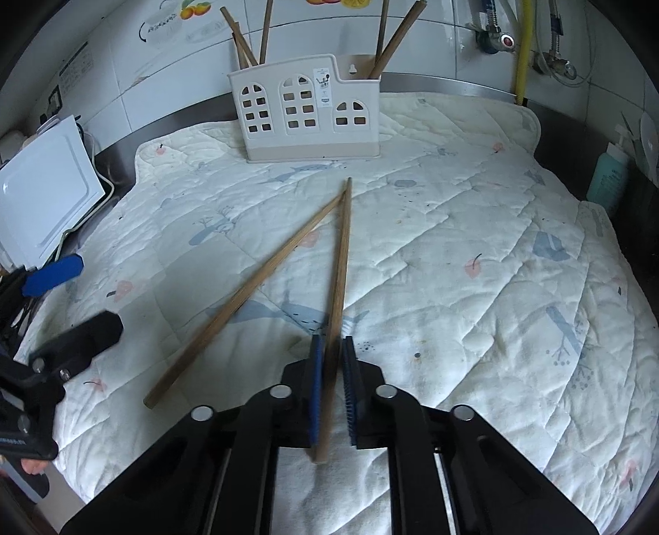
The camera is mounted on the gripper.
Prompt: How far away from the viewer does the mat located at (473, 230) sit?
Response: 7.2 inches.

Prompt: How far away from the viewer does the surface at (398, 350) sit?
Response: 4.9 inches.

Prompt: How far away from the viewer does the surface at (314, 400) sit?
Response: 3.0 inches.

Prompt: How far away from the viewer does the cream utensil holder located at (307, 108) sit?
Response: 10.1 inches.

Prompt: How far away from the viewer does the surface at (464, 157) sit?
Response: 11.6 inches.

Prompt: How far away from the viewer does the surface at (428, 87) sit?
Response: 11.2 inches.

